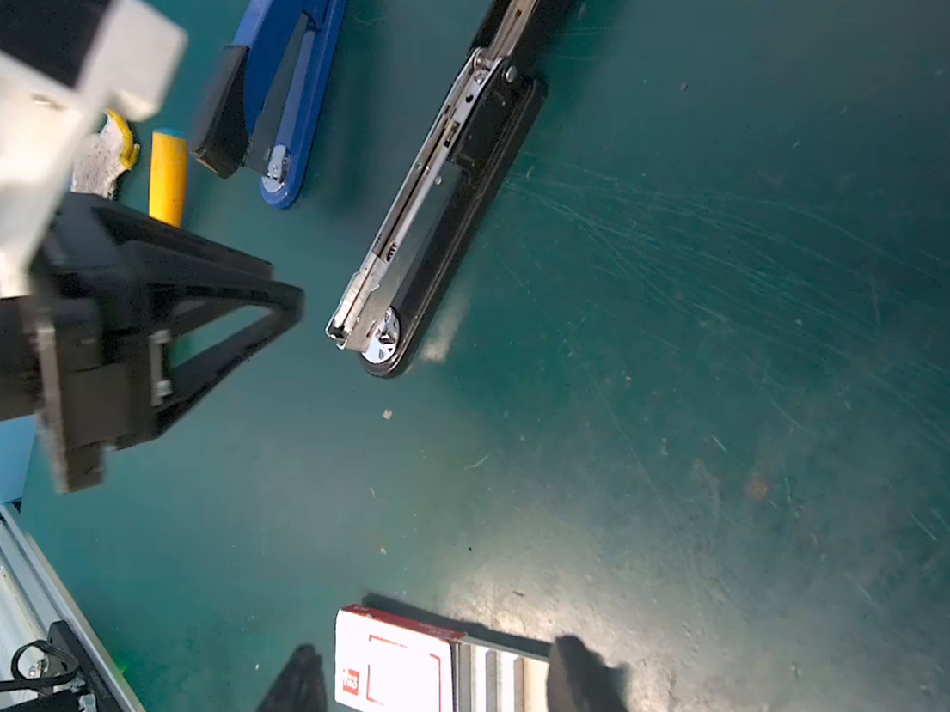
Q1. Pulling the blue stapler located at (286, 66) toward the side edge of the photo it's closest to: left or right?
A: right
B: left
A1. B

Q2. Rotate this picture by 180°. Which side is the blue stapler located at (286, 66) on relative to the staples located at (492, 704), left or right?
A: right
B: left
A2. A

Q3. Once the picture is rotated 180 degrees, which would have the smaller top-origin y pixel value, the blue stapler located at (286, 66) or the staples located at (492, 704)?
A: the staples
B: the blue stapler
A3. A

